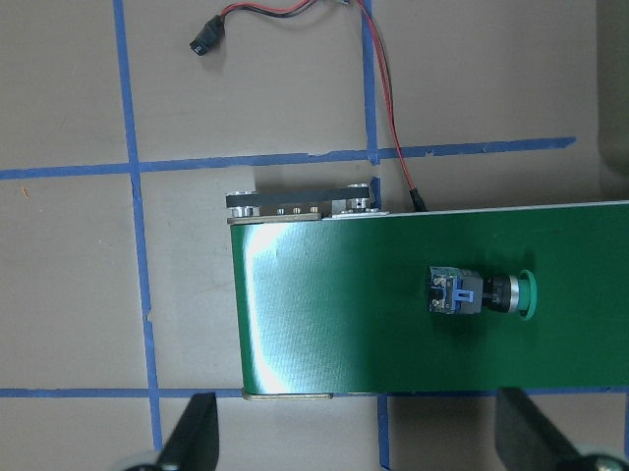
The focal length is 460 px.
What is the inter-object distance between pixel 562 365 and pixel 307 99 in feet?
1.06

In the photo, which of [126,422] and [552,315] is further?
[126,422]

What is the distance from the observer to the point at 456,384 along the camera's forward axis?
38.3cm

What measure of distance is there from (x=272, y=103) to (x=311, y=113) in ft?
0.13

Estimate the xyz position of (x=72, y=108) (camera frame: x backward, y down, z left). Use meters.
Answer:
(-0.458, -0.130, 0.246)

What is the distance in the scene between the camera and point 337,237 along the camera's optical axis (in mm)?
377

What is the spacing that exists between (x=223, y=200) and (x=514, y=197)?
0.918ft

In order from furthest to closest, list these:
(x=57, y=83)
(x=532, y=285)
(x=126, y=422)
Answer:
(x=126, y=422) → (x=57, y=83) → (x=532, y=285)

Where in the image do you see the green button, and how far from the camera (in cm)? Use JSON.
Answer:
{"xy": [479, 292], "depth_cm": 34.6}

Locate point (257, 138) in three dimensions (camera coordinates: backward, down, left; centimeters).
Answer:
(-44.4, -9.6, 5.8)

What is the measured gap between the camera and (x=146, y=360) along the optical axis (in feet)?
1.57

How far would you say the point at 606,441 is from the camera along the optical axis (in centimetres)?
44.3

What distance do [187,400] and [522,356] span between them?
33.2cm

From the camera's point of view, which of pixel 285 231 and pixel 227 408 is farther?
pixel 227 408

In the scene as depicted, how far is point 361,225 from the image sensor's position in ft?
1.23

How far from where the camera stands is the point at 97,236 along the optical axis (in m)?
0.47

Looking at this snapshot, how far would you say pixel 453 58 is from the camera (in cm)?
42.0

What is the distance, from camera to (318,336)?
1.271ft
